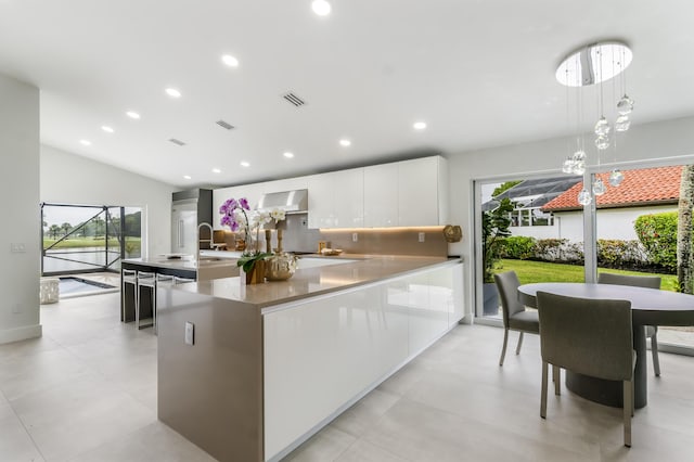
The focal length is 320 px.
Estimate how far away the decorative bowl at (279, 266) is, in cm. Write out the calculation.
Opposite edges: (265, 266), (296, 266)
Actual size ≈ 21.2 cm
Apparent size = 296 − 265 = 31 px
Depth = focal length × actual size ÷ apparent size = 320 × 21.2 ÷ 31 = 218.8 cm
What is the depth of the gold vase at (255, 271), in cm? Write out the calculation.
Opposite edges: (257, 260), (257, 284)
Actual size ≈ 15.5 cm
Apparent size = 284 − 260 = 24 px
Depth = focal length × actual size ÷ apparent size = 320 × 15.5 ÷ 24 = 206.7 cm
